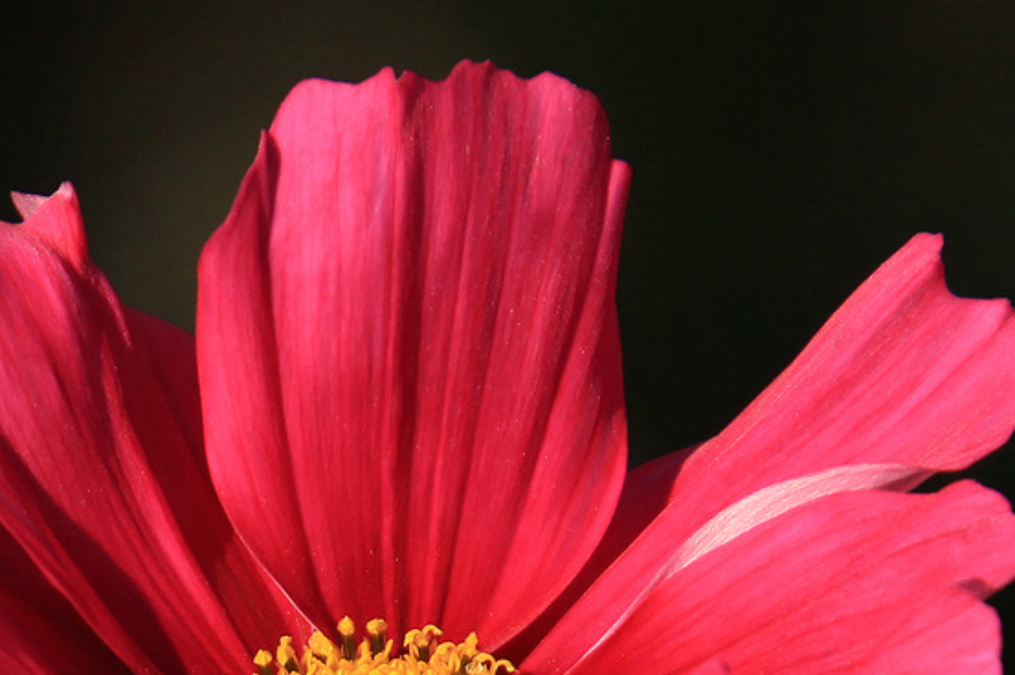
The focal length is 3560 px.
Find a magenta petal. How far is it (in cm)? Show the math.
Position in the image: (421, 349)
Opposite edges: (401, 628), (432, 81)
Apparent span = sqrt((432 - 401)**2 + (628 - 81)**2) = 548 px
Real span ~ 2.7 cm
Depth = focal length * real span / apparent span = 3560 * 2.7 / 548 = 17.5 cm
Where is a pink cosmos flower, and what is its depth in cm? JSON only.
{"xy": [391, 578], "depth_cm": 18.7}
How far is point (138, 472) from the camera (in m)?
0.181
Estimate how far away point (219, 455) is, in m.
0.180
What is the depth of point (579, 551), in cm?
17.9
